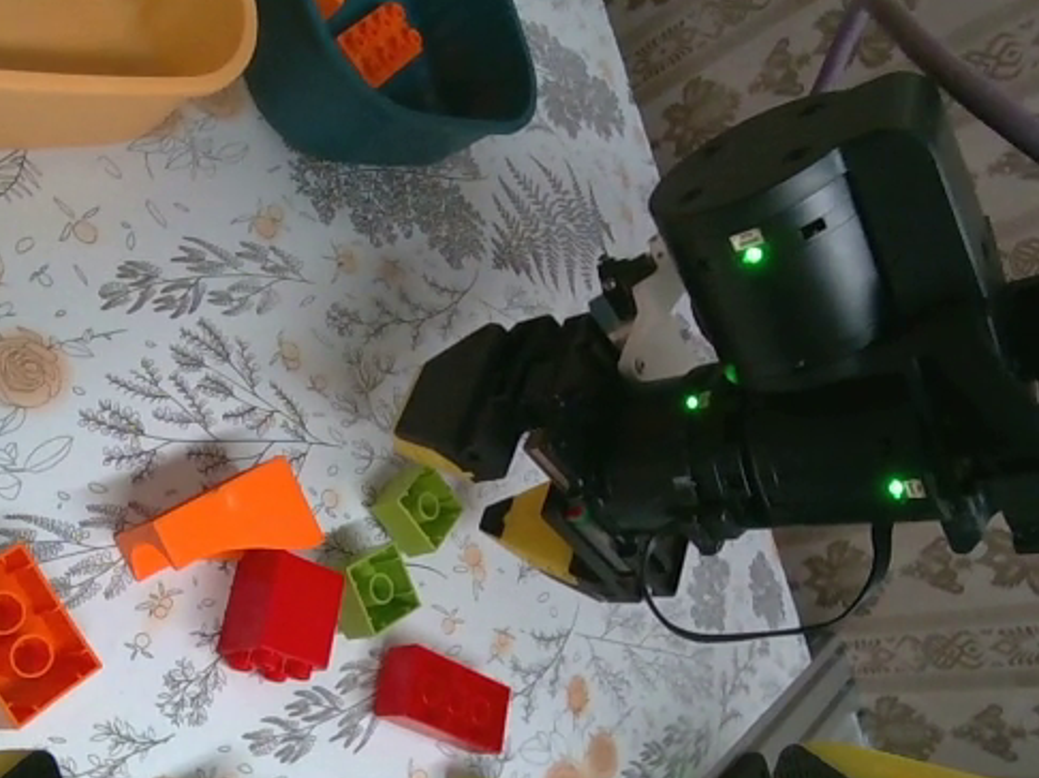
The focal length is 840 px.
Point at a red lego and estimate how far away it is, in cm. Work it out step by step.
Location: (428, 693)
Opposite edges: (430, 736), (459, 662)
Size in the image = √((459 - 430)² + (736 - 662)²) = 79 px
Physical size ≈ 3.5 cm
Depth = focal length · physical size / size in the image = 840 · 3.5 / 79 = 37.2 cm
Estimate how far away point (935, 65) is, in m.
0.210
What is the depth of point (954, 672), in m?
0.671
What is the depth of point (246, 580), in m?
0.320
